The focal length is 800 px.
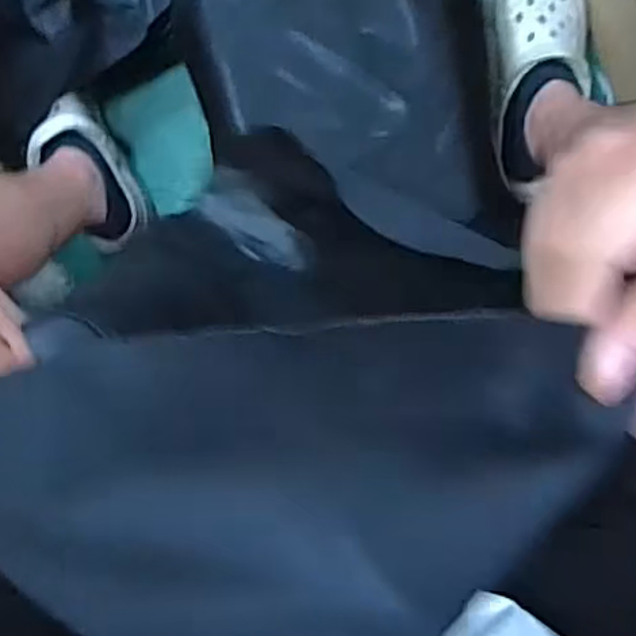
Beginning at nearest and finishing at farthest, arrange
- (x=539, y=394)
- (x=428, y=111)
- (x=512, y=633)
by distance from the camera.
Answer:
(x=539, y=394), (x=512, y=633), (x=428, y=111)

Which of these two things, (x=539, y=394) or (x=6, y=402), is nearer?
(x=6, y=402)

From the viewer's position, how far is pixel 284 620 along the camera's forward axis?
27.1 centimetres

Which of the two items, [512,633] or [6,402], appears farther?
[512,633]

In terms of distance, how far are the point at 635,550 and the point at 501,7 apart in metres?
0.63

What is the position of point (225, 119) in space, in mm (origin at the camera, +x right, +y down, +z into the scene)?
(-86, -184, 734)

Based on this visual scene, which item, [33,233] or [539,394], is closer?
[539,394]

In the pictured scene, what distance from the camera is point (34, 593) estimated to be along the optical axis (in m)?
0.26

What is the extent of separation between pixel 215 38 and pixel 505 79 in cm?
32.0

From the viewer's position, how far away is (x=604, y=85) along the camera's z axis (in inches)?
36.00

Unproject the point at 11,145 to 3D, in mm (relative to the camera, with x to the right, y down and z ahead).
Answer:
(-343, -193, 876)

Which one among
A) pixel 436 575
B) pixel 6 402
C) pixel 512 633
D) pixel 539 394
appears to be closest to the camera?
pixel 6 402

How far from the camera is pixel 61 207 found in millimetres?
736

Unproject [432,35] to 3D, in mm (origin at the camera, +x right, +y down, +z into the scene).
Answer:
(99, -245, 699)

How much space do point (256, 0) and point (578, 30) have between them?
1.212 ft

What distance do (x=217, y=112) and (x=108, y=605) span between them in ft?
1.86

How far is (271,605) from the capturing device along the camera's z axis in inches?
10.52

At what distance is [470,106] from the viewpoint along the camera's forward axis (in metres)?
0.72

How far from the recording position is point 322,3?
704mm

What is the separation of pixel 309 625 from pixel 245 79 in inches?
21.39

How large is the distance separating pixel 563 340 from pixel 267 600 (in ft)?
0.42

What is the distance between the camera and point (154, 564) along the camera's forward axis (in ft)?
0.82

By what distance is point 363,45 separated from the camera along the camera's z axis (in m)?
0.71
